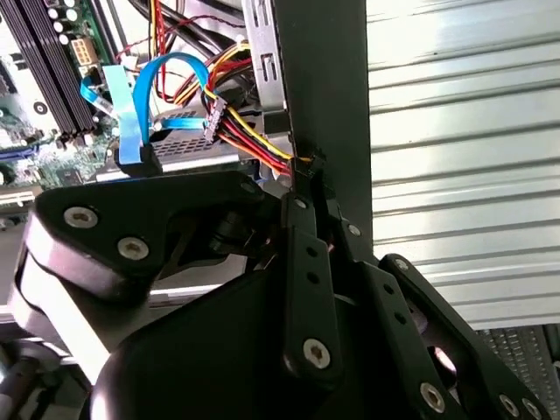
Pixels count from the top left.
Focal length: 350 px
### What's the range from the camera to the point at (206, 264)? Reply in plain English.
The depth is 0.111 m.

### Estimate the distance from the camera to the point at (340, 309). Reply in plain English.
I'd say 0.090 m.

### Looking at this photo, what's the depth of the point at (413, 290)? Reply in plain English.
Roughly 0.111 m.

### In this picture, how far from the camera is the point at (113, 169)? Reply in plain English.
Estimated at 0.209 m.

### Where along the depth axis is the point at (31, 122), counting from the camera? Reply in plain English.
The point at (31, 122) sits about 0.323 m away.

